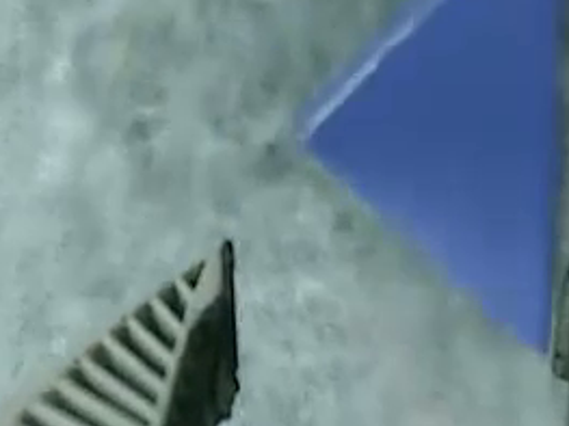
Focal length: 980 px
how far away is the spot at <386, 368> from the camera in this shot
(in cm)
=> 15.1 centimeters
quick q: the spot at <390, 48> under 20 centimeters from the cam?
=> yes
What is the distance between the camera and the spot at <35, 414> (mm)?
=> 96 millimeters
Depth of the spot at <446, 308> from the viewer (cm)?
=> 14.6 centimeters
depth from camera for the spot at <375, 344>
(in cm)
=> 15.0 centimeters
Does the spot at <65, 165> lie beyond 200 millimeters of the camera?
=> no
